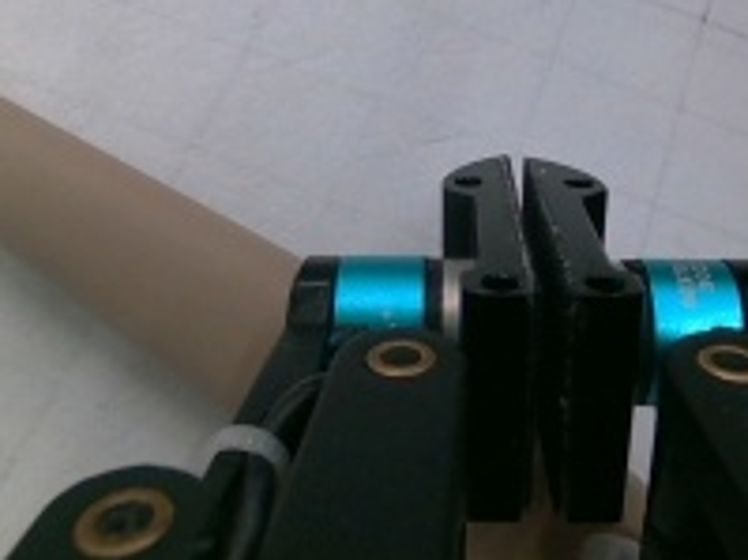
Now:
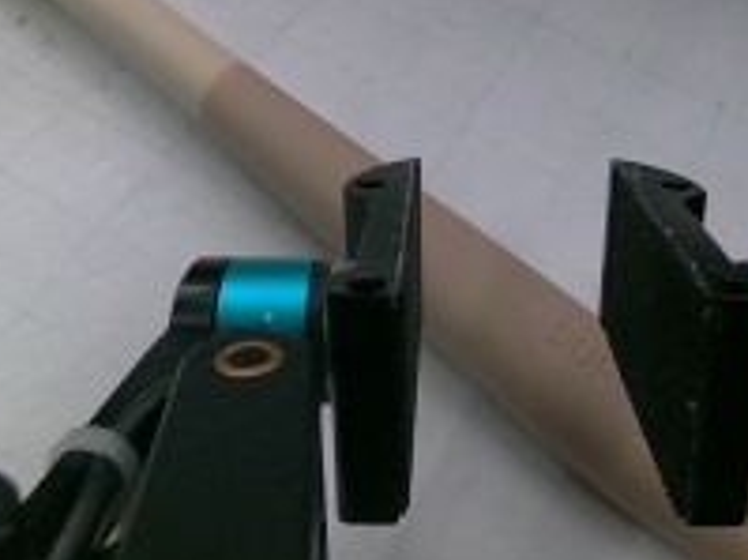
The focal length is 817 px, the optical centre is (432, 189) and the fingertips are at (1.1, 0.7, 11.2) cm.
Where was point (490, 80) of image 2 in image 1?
out of view
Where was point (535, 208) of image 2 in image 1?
[344, 146]
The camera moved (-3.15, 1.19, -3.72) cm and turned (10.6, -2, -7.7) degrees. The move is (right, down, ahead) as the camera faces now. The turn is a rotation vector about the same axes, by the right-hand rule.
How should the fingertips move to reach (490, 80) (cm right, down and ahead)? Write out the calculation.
Same point in image 1: out of view, so can't triangulate
Estimated depth ≈ 18.7 cm
Right of the camera = (x − centre x) × depth / focal length = (490 − 432) × 18.7 / 817 = 1.3 cm
Down from the camera = (y − centre y) × depth / focal length = (80 − 189) × 18.7 / 817 = -2.5 cm
Offset = (right, down, depth) − fingertips = (1.3, -2.5, 18.7) − (1.1, 0.7, 11.2) = (0.2, -3.2, 7.5) cm
Between the fingers? no
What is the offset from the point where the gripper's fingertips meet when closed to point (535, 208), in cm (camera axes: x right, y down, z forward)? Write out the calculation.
Same point in image 1: (344, 146)
Lens distortion: small
With the camera's turn undone = (344, 146) rotated by (-10.6, 2, 7.7) degrees = (369, 288)
Disparity in x = 369 − 535 = -166 px
Pixels from centre = 369 − 432 = -63 px
Depth = (focal length × move right − pixels from centre × move ahead) / disparity = (817 × (-3.15) − (-63) × (-3.72)) / (-166) = (-2573.55 − 234.36) / (-166) = -2807.91 / (-166) = 16.9 cm
Right of the camera = (x − centre x) × depth / focal length = (535 − 432) × 16.9 / 817 = 2.1 cm
Down from the camera = (y − centre y) × depth / focal length = (208 − 189) × 16.9 / 817 = 0.4 cm
Offset = (right, down, depth) − fingertips = (2.1, 0.4, 16.9) − (1.1, 0.7, 11.2) = (1.0, -0.3, 5.7) cm
Between the fingers? no
